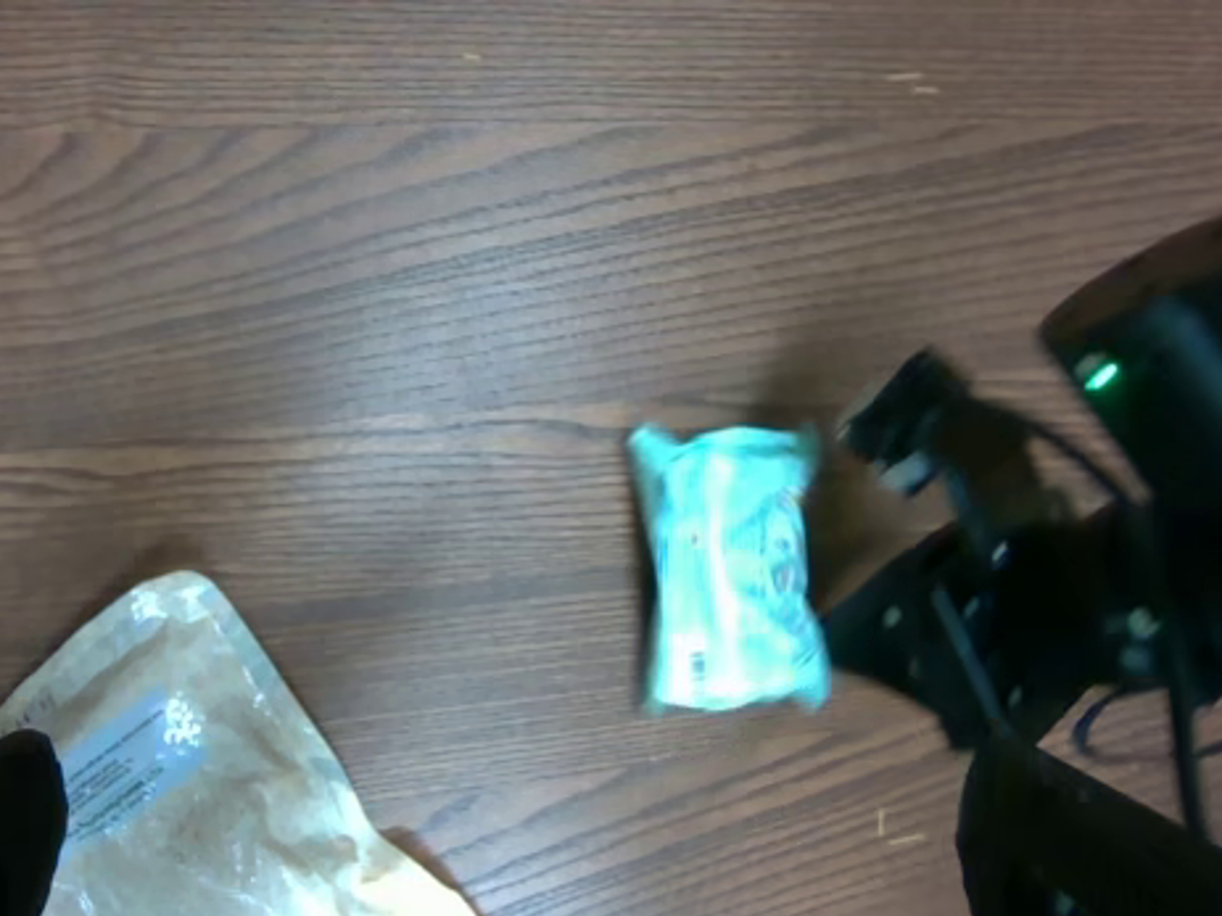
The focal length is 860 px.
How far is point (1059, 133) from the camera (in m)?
0.422
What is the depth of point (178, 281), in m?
0.341
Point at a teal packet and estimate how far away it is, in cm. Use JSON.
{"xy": [737, 650], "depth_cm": 36.1}
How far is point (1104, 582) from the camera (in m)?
0.262
